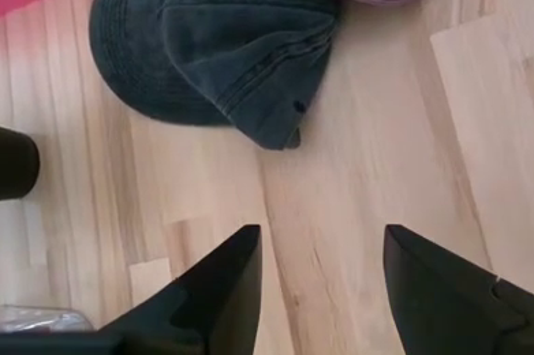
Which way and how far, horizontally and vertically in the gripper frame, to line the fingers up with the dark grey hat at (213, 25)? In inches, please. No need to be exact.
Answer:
To center the dark grey hat at (213, 25) on the tool axis, the gripper moves 2 inches to the left and 2 inches up.
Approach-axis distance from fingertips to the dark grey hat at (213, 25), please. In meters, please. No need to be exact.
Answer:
I'd say 0.21 meters.
